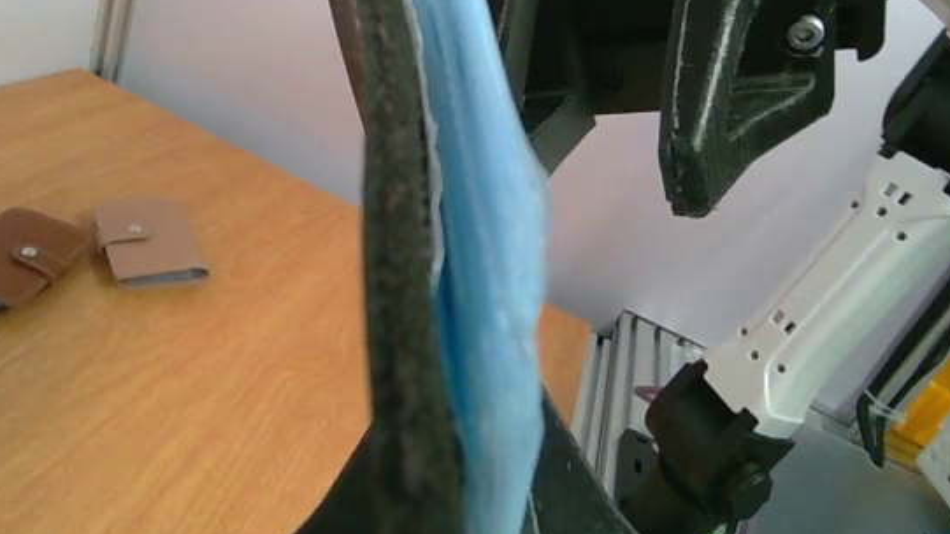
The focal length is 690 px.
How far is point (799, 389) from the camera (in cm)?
43.5
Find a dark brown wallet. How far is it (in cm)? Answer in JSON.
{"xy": [2, 264], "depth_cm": 50.9}
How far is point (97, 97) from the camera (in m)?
0.81
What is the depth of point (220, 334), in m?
0.55
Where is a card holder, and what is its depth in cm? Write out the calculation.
Position in the image: (146, 239)
Edges: (100, 247), (194, 237)
Size in pixels = √((194 − 100)² + (247 − 237)²) = 95 px
Physical size ≈ 7.7 cm
Distance from the camera = focal length × physical size ÷ size in pixels = 690 × 7.7 ÷ 95 = 55.9 cm
